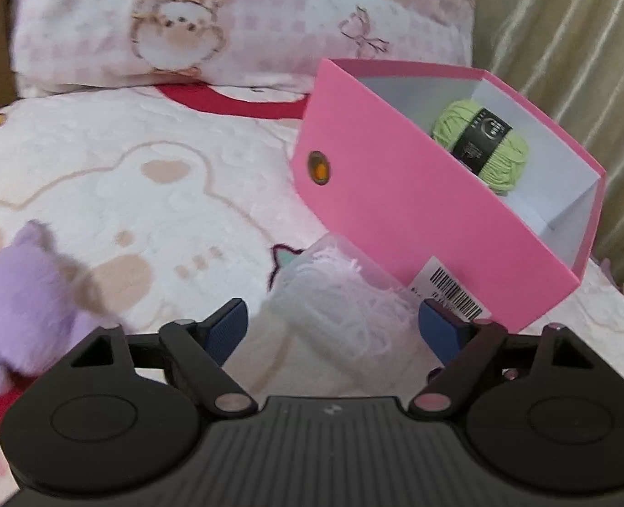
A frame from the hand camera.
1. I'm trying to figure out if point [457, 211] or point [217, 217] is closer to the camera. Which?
point [457, 211]
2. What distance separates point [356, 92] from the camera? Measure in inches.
7.2
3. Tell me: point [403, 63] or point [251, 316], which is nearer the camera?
point [251, 316]
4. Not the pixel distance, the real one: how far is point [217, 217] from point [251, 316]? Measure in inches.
3.0
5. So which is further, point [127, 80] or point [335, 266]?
point [127, 80]
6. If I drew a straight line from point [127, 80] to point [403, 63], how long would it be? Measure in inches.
10.3
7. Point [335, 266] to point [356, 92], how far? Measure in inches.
4.1
